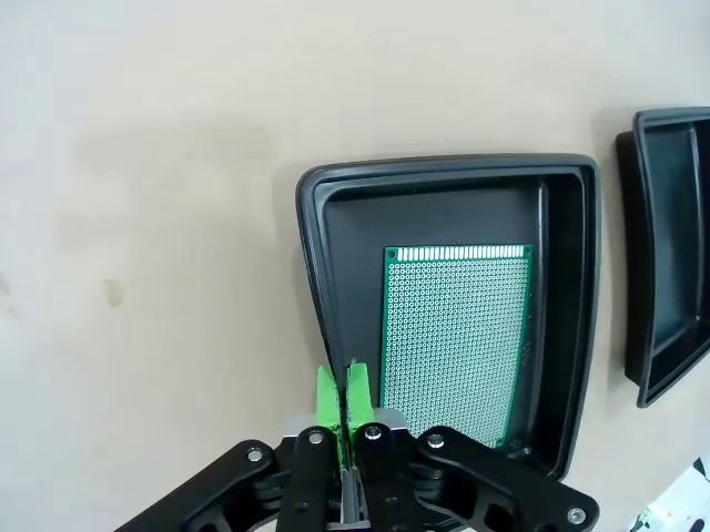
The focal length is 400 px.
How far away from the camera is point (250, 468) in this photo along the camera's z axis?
0.288 feet

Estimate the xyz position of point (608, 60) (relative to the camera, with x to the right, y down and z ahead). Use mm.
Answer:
(154, -127, 182)

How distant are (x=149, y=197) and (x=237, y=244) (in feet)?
0.131

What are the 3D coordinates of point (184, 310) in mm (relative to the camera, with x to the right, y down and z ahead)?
(-67, 16, 150)

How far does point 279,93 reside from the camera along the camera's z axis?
144mm

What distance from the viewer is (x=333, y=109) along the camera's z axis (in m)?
0.151

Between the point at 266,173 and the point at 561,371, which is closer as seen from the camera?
the point at 266,173

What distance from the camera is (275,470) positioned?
0.304 feet

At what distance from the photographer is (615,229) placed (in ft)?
0.666

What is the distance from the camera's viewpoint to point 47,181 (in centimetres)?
12.5

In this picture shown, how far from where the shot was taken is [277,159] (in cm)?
14.9

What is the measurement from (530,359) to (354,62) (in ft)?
0.540

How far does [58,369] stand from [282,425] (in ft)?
0.346

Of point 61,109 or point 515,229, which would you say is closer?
point 61,109

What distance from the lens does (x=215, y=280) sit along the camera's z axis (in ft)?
0.497

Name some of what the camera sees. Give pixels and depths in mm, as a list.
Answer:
- filled ESD tray [444, 166]: 137 mm

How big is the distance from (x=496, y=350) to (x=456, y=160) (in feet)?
0.307

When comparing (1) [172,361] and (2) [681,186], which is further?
(2) [681,186]
